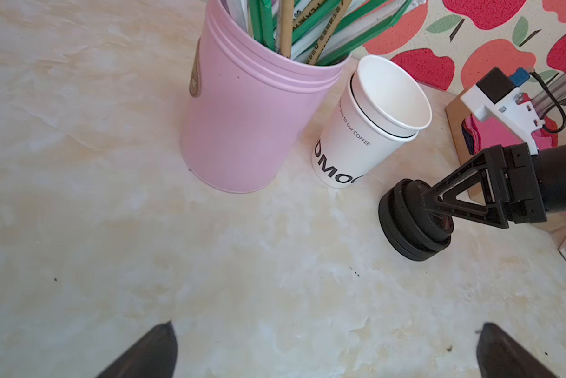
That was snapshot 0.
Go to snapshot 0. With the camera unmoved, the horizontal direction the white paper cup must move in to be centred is left.
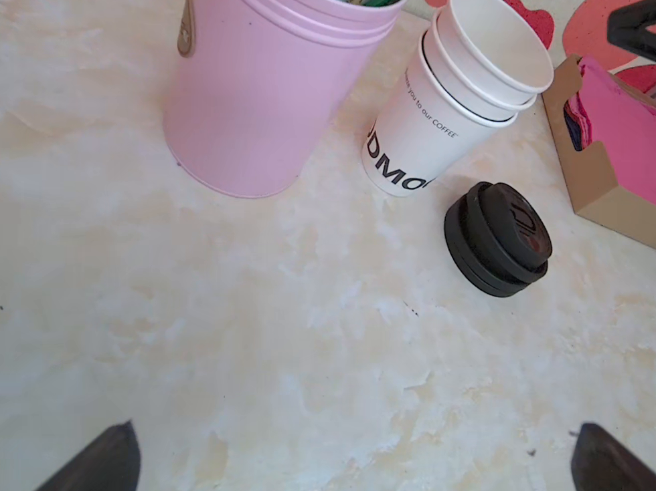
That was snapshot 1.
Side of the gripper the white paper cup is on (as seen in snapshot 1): right
